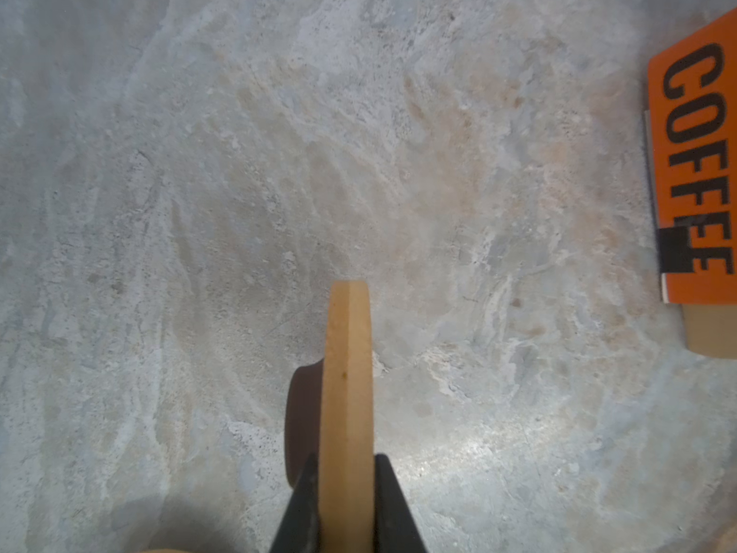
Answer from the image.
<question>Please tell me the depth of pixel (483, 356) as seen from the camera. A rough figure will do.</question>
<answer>Approximately 7in.</answer>
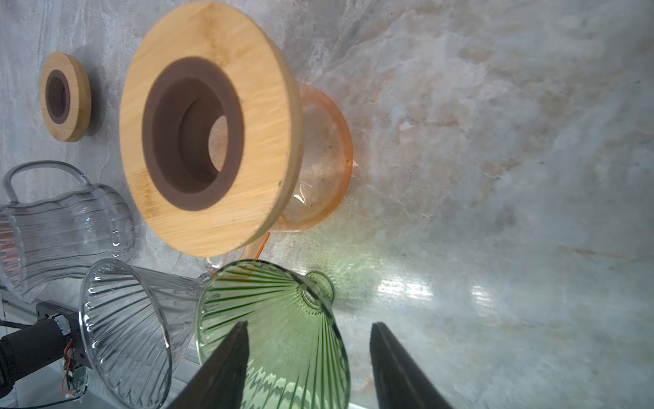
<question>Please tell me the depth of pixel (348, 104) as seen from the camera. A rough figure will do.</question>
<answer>Approximately 7in.</answer>
